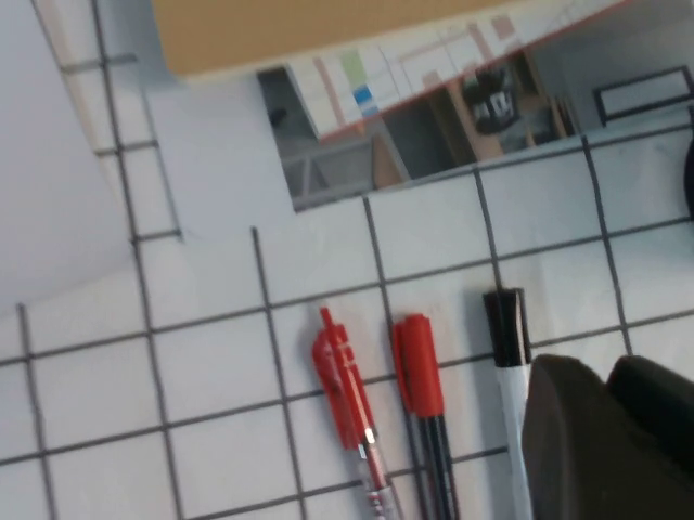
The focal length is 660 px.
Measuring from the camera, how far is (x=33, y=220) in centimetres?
27.6

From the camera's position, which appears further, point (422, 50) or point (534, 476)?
point (422, 50)

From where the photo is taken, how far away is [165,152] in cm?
28.2

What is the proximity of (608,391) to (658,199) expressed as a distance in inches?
8.45

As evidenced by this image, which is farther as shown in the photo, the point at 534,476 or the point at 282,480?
the point at 282,480

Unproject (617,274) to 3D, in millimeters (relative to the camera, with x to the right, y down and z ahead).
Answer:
(114, 3, 283)

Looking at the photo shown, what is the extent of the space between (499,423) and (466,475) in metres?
0.025

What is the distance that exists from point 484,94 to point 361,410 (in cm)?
14.5

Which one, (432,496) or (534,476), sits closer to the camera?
(534,476)

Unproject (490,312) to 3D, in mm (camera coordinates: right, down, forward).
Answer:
(58, 19, 270)

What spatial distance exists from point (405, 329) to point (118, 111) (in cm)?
15.3

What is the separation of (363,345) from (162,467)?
95 millimetres

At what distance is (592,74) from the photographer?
290 mm

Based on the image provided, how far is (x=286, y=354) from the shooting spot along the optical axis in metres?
0.275

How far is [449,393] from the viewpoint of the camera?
0.907 feet

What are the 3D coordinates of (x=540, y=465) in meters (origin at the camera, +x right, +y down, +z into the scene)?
(0.032, 0.033, 0.111)

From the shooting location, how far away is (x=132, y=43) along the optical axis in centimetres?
28.9

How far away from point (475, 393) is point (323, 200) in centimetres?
10.4

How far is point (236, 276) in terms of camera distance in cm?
27.7

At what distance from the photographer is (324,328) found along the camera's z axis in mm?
266

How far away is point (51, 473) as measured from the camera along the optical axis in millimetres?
266
